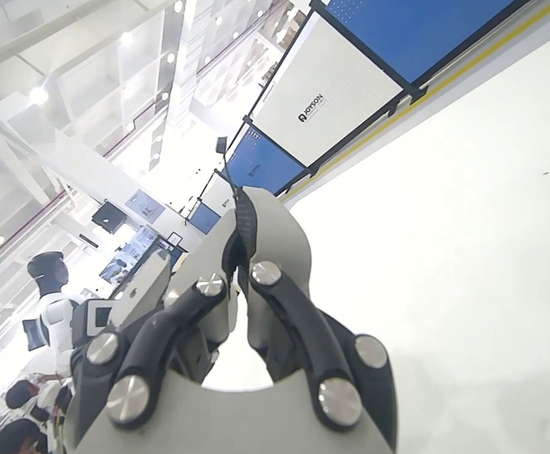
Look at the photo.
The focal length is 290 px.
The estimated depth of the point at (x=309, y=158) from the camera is 2.97 metres.
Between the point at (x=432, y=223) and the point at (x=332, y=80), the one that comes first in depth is the point at (x=432, y=223).
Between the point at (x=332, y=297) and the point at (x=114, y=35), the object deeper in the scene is the point at (x=114, y=35).
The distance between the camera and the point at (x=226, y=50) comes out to 6.86 metres.
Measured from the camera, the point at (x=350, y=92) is 2.28 metres away.
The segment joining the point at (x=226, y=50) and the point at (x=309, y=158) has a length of 5.76 metres.
